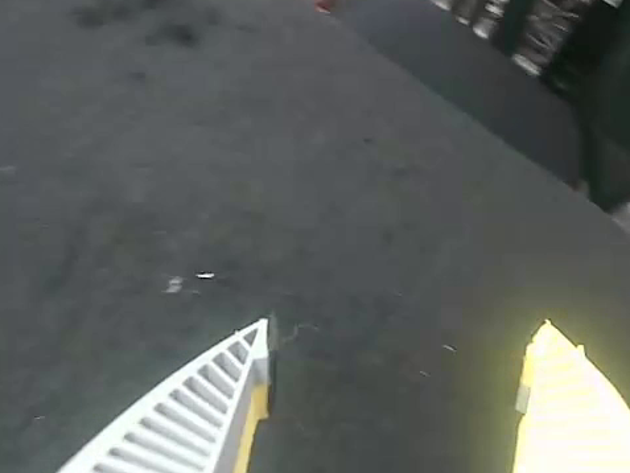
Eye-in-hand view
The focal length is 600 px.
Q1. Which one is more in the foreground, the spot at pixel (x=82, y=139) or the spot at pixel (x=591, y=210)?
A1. spot at pixel (x=82, y=139)

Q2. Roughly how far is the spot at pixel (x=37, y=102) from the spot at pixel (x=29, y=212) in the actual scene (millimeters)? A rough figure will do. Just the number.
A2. 72

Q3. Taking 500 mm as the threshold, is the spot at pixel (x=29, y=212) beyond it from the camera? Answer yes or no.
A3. no

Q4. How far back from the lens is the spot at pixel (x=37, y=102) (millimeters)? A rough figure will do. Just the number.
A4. 354

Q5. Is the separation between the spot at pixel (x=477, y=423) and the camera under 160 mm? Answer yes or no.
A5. no

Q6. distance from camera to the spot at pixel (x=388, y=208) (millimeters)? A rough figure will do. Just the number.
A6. 382

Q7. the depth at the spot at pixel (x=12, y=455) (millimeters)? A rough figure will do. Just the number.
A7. 269

